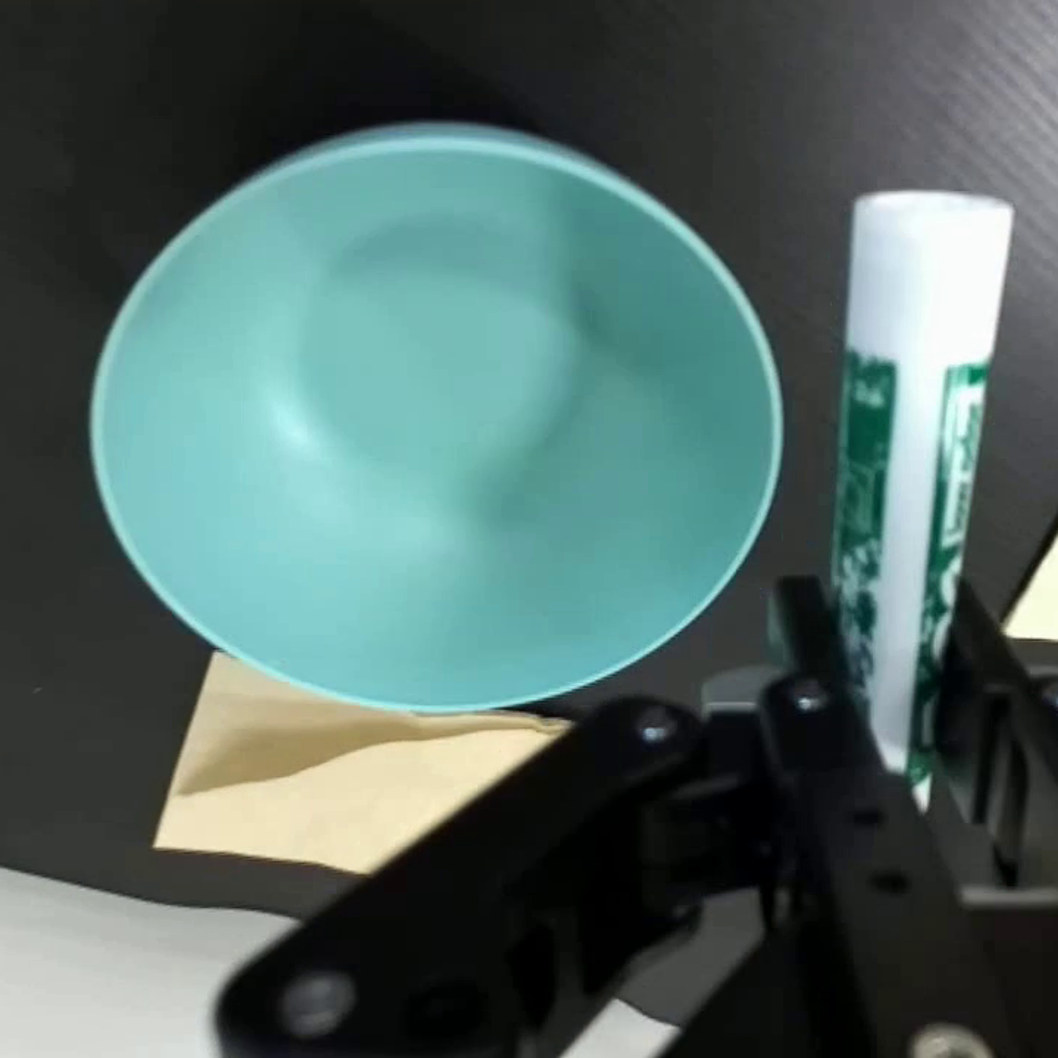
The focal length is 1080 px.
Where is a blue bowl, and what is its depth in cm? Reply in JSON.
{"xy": [440, 413], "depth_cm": 34.1}
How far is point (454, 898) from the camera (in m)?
0.093
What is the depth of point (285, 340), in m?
0.313
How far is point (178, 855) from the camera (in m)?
0.448
